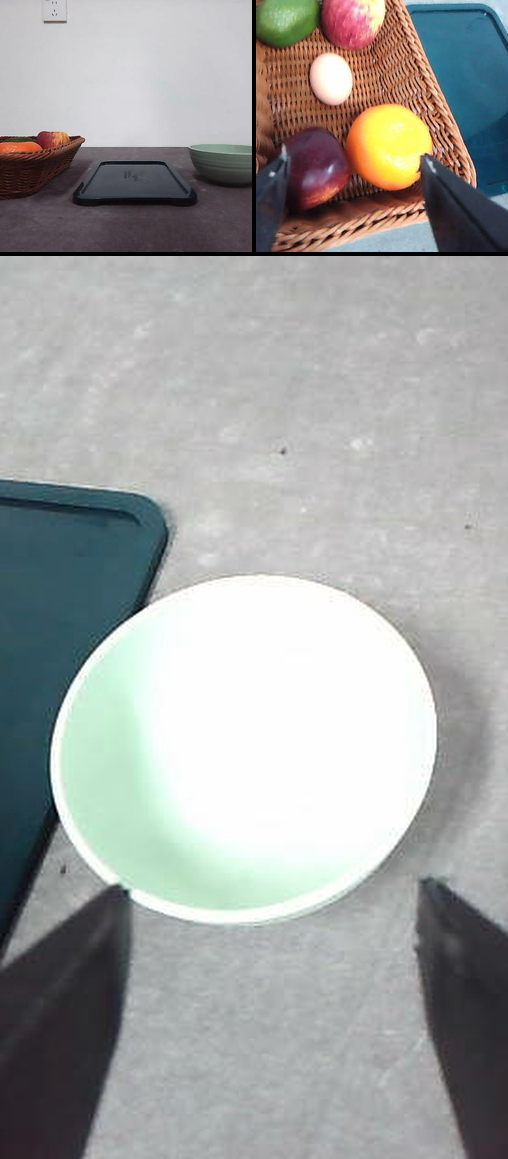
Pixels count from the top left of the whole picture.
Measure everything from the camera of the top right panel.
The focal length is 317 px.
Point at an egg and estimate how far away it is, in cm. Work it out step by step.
Location: (331, 79)
Endpoints: (331, 52), (331, 105)
Size in the image = 105 - 52 = 53 px
Real size ~ 5.6 cm
Depth = focal length * real size / size in the image = 317 * 5.6 / 53 = 33.5 cm
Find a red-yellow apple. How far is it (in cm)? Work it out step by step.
Location: (353, 12)
Endpoints: (322, 4), (382, 23)
Size in the image = sqrt((382 - 322)**2 + (23 - 4)**2) = 63 px
Real size ~ 6.9 cm
Depth = focal length * real size / size in the image = 317 * 6.9 / 63 = 34.7 cm
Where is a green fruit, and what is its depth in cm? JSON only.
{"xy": [286, 16], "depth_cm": 32.4}
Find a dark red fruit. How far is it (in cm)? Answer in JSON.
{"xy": [316, 166], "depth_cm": 24.6}
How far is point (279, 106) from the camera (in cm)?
32.6
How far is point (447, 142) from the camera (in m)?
0.300
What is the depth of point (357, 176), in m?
0.310
